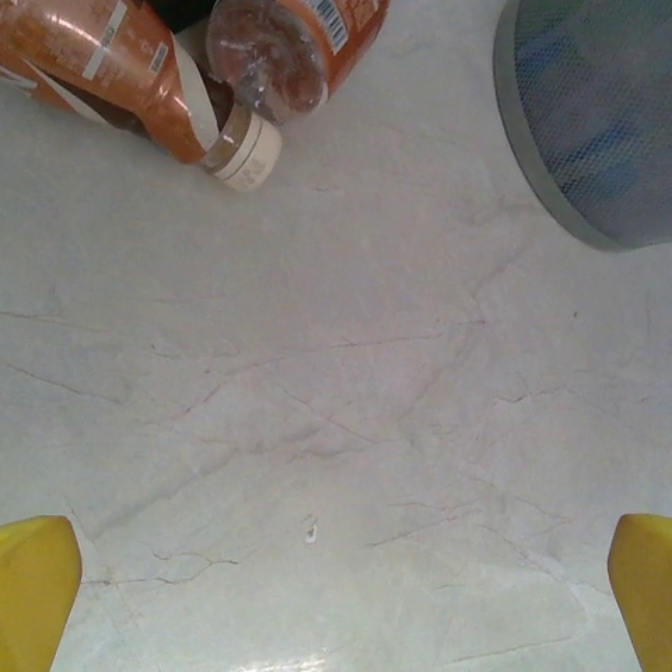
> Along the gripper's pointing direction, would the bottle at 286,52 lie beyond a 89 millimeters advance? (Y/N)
Y
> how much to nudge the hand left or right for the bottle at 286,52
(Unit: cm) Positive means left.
2.1
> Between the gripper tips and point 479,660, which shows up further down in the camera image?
point 479,660
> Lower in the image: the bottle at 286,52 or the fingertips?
the fingertips
